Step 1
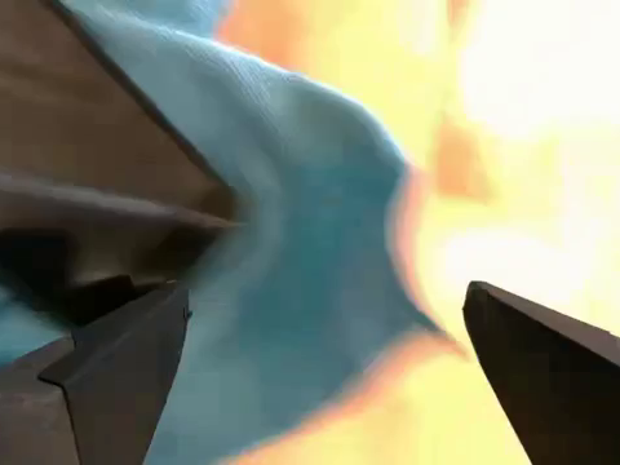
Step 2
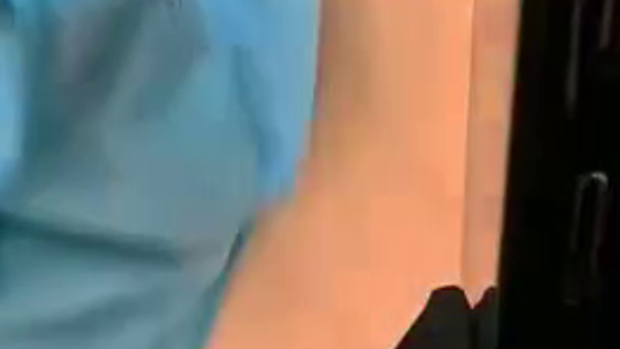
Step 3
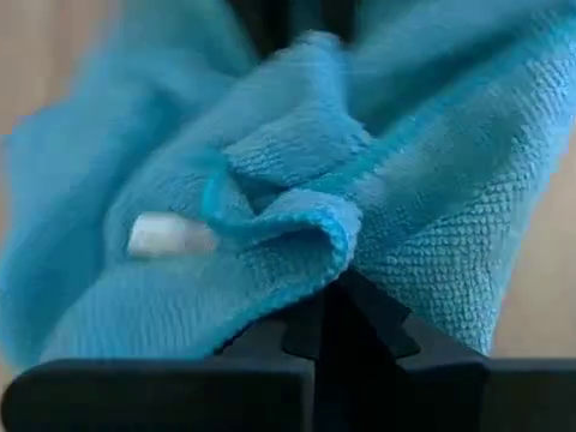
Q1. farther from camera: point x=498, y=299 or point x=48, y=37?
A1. point x=48, y=37

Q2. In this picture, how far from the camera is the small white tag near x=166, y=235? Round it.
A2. about 12 cm

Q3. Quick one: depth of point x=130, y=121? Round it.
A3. about 15 cm

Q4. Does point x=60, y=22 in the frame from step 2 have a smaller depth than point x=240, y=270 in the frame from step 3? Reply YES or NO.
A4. NO

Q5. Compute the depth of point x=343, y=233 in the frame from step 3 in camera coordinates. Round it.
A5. about 9 cm

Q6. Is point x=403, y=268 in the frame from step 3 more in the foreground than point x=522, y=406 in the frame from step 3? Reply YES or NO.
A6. NO

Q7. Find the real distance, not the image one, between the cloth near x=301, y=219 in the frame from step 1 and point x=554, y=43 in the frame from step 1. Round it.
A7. about 23 cm

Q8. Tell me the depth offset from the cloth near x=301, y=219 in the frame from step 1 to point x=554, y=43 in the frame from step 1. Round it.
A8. about 10 cm

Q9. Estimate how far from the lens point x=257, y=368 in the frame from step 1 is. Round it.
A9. about 17 cm

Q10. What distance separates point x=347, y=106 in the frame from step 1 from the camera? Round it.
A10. about 18 cm

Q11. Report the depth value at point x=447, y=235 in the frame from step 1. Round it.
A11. about 23 cm

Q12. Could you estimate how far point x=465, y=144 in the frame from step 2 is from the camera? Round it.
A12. about 19 cm

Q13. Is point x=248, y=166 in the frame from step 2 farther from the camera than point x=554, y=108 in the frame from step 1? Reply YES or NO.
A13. NO

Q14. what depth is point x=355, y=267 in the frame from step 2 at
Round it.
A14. about 21 cm

